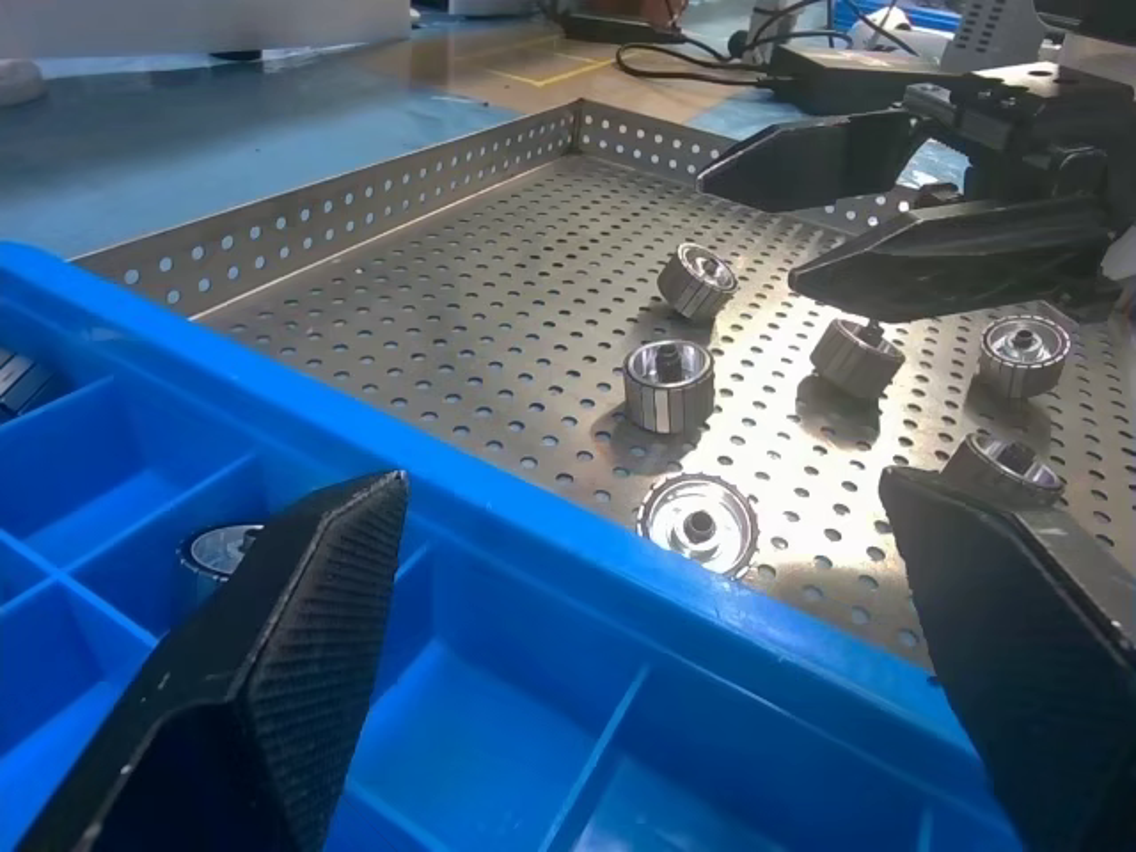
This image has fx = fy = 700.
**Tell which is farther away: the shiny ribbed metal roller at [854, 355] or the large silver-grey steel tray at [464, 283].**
the large silver-grey steel tray

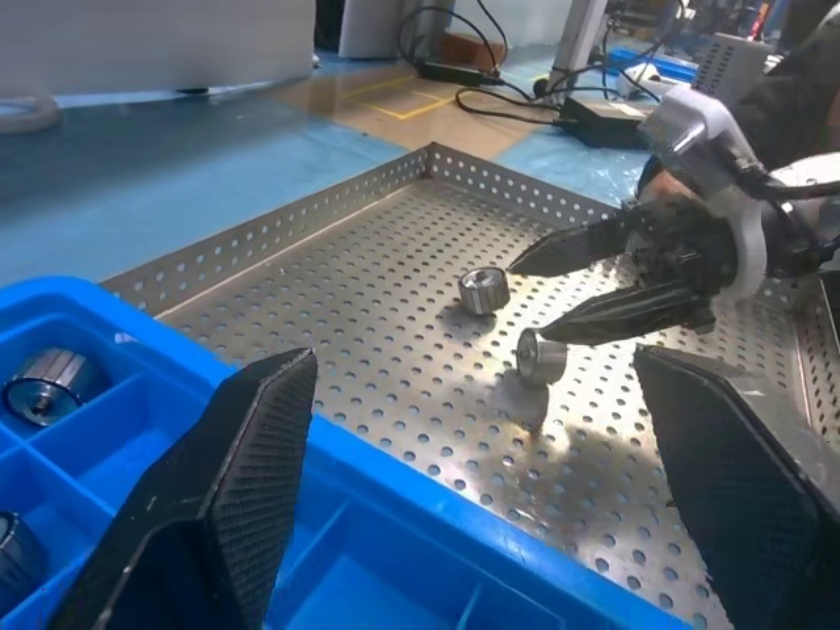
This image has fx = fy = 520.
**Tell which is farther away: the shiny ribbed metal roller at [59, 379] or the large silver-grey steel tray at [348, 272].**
the large silver-grey steel tray

